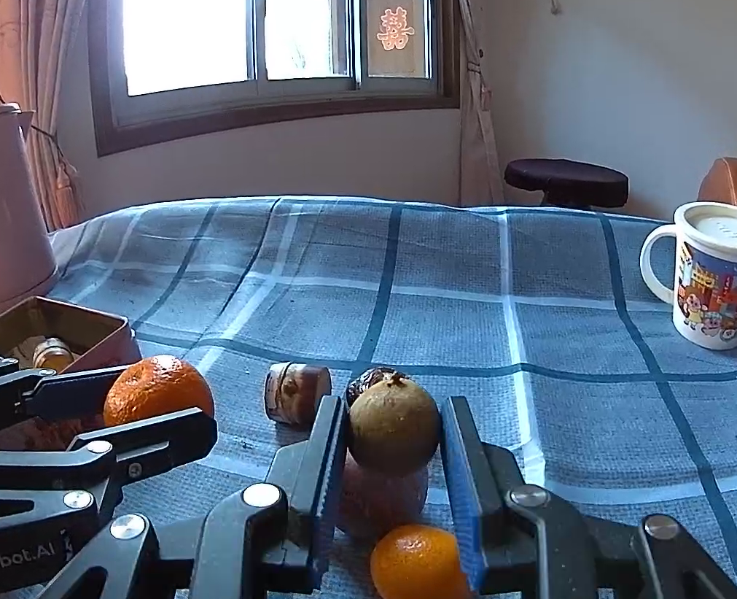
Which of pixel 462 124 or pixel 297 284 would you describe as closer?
pixel 297 284

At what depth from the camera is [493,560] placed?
0.065 meters

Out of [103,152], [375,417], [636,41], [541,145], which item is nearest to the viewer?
[375,417]

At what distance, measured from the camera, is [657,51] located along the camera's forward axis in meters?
1.646

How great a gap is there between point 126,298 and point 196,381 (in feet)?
0.991

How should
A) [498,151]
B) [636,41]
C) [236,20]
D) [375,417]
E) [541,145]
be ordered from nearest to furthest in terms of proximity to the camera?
[375,417]
[236,20]
[636,41]
[541,145]
[498,151]

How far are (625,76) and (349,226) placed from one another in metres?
2.208

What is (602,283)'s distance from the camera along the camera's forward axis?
1.179 ft

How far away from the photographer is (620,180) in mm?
1714

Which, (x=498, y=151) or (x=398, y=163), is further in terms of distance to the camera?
(x=498, y=151)

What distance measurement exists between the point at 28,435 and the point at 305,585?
20.9 cm

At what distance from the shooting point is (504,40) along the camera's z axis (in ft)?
7.140

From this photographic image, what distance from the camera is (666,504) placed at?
0.549ft

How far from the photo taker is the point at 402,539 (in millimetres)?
144

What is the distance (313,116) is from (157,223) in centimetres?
125.5

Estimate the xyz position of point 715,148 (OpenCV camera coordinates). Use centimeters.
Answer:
(171.3, -74.8, 163.3)

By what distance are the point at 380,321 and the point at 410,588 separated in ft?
0.769

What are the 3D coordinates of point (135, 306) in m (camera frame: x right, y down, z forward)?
(-0.222, 0.007, 0.386)

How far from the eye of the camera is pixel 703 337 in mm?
282

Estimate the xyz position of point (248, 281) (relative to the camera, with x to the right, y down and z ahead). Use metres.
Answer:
(-0.110, -0.016, 0.398)

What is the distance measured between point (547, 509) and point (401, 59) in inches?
91.49

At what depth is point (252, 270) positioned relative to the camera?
0.414 meters

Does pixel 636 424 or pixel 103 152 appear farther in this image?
pixel 103 152
